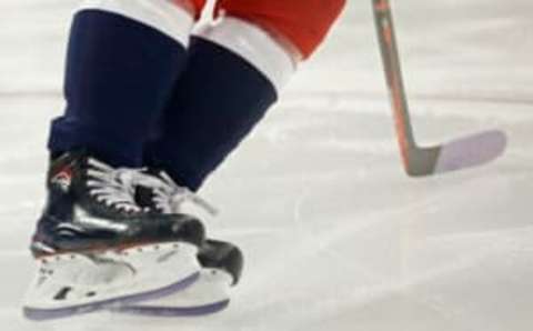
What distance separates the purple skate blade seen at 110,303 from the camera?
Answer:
3.06m
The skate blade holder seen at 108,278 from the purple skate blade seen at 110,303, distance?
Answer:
0.05m
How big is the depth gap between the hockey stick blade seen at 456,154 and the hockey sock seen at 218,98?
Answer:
0.75m
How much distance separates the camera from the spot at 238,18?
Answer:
3.28m
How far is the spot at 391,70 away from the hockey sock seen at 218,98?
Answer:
0.84m
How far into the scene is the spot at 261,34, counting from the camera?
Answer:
3.27m
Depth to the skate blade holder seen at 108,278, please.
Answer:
3.04m
